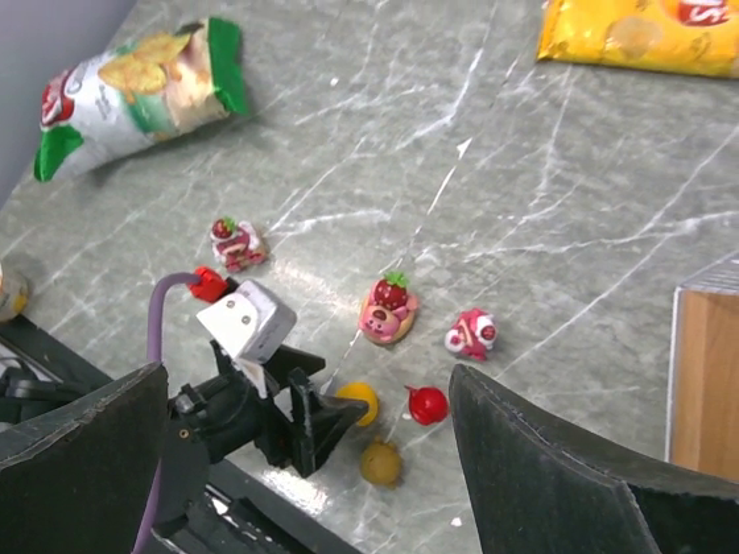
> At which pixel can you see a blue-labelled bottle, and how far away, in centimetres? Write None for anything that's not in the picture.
None
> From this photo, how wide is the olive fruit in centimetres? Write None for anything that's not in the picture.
4.1 centimetres.
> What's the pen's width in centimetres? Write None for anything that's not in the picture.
None
